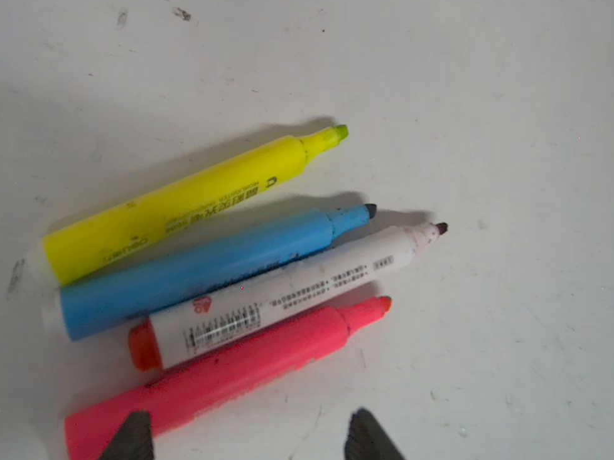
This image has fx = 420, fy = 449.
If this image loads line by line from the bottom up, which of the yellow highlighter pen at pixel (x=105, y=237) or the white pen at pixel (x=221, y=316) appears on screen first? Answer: the white pen
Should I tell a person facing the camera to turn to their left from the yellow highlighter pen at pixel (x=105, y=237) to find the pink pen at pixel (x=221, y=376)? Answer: yes
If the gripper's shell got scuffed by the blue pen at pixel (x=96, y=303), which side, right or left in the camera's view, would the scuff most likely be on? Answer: left
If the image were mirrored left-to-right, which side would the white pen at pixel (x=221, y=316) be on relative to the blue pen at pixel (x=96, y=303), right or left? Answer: left
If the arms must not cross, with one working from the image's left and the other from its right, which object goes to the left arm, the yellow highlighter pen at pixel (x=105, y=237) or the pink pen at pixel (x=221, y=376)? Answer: the yellow highlighter pen
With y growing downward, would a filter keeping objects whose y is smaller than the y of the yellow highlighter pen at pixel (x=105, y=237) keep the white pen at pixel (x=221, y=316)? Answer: no
